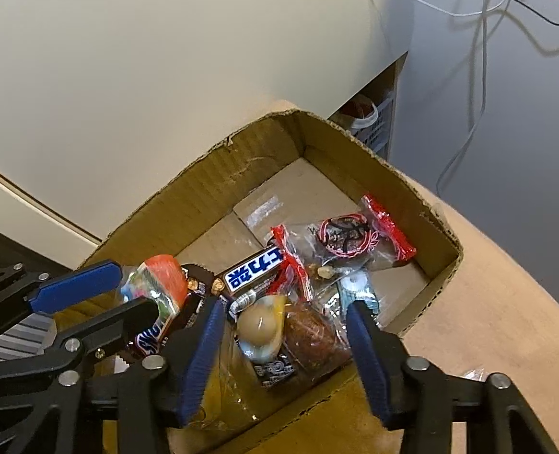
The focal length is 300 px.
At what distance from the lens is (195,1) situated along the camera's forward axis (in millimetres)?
187

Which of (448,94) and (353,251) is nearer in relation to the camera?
(353,251)

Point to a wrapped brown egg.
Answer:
(259, 325)

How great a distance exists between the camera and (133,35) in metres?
0.173

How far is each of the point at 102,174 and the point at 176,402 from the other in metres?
0.235

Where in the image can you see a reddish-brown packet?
[312, 335]

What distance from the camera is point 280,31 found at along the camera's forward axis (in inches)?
10.68

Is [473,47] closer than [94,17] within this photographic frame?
No

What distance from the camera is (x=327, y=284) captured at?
0.185m

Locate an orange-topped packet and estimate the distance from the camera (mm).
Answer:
(161, 280), 160 mm

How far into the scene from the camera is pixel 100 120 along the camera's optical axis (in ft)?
0.656

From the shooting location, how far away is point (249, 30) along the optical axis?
24.6cm

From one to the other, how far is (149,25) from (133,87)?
0.181ft

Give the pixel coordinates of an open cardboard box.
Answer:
(386,166)

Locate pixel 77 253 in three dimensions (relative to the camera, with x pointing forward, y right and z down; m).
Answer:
(0.246, -0.202, 0.025)

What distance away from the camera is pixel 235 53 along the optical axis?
0.836 feet

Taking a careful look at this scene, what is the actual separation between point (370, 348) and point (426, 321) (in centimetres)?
12.4

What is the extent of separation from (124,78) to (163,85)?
0.040m

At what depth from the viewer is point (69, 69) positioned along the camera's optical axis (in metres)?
0.152

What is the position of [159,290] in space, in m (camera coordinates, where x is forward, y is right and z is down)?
(0.157, -0.068, 0.036)
